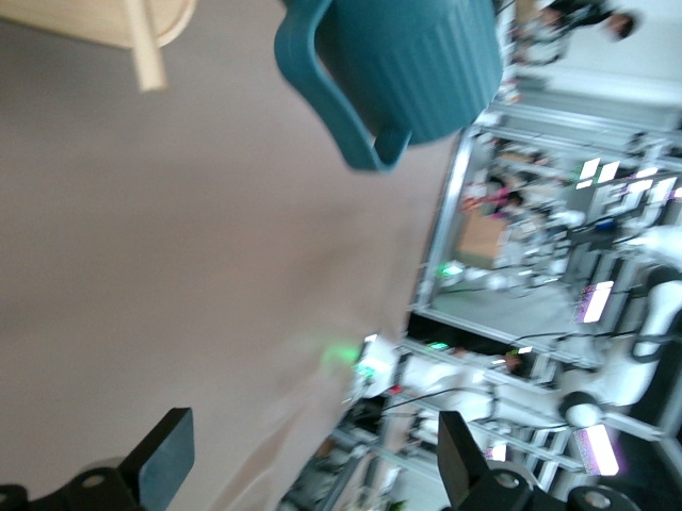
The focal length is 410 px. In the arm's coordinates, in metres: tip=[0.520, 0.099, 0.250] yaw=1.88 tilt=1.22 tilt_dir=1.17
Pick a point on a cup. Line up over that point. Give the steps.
Cup: at (400, 63)
Where the gripper would land: left of the image
Gap right in the image: about 0.113 m
Gap up in the image: about 0.099 m
Image right, in the arm's axes = (cos(yaw), sin(yaw)) = (cos(1.88), sin(1.88)) = (-0.304, 0.953)
Image up, in the arm's axes = (-sin(yaw), cos(yaw)) = (-0.953, -0.304)
Move = gap right * image right + gap up * image up = 0.113 * (-0.304, 0.953) + 0.099 * (-0.953, -0.304) = (-0.129, 0.078) m
Goal = tip + move = (0.520, 0.099) + (-0.129, 0.078) = (0.391, 0.177) m
Length of the move = sqrt((-0.129)^2 + 0.078^2) = 0.151 m
Lined up before moving (within 0.02 m)? 0.151 >= 0.02, so no
